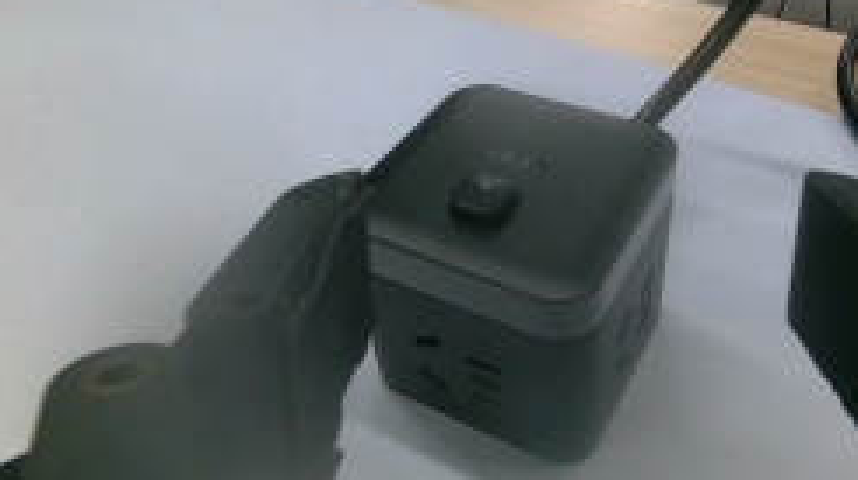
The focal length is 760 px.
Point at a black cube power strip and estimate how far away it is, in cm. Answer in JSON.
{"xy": [523, 187], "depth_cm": 16.0}
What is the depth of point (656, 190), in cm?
16.2
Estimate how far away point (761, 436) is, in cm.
17.5
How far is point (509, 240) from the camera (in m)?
0.148
